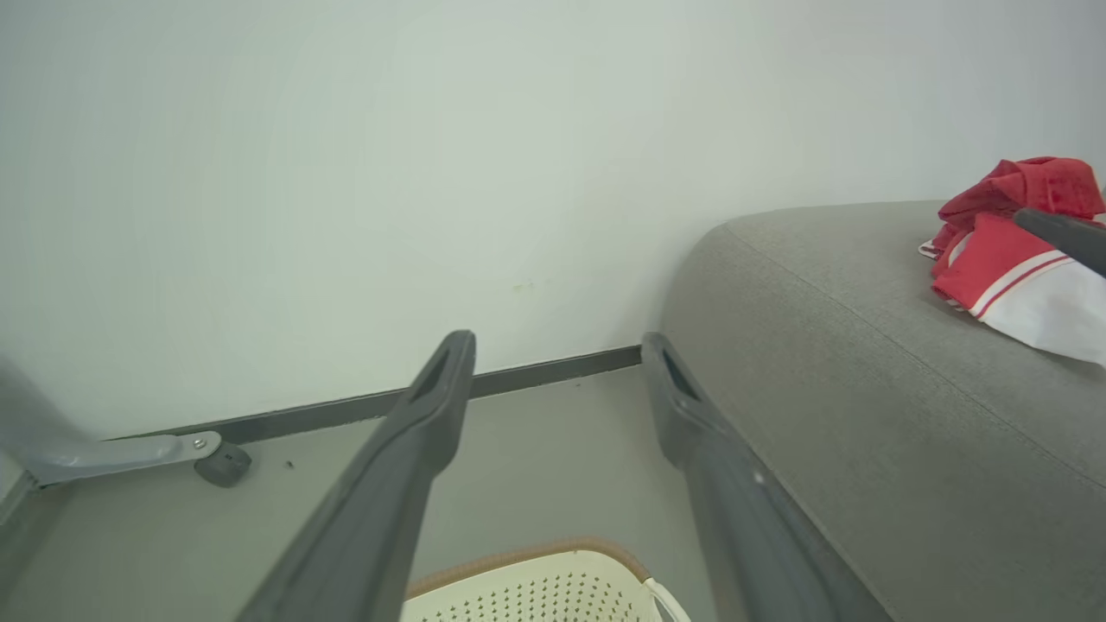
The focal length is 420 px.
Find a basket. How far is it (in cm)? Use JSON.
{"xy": [566, 581], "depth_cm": 42.9}
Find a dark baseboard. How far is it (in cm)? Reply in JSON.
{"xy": [274, 424], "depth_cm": 62.6}
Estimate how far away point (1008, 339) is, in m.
0.378
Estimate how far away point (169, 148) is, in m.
0.404
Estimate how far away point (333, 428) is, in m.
0.663
